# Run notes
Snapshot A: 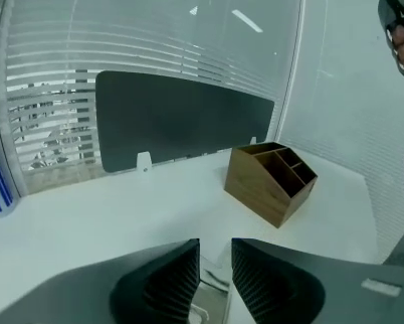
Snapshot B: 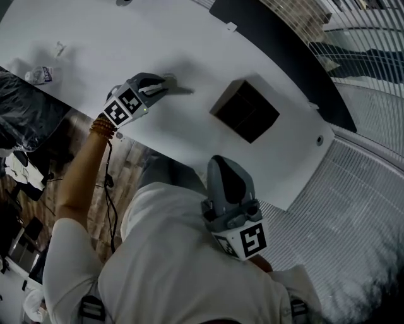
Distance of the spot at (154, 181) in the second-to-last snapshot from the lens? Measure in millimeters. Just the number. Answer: 368
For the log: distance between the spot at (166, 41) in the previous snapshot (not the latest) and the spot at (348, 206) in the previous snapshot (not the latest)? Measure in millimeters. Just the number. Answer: 687
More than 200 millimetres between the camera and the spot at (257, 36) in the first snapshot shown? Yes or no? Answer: Yes
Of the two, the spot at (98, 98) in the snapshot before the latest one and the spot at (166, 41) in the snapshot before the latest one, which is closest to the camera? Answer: spot at (98, 98) in the snapshot before the latest one
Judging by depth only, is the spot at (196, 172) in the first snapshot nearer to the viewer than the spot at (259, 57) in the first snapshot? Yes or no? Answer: Yes
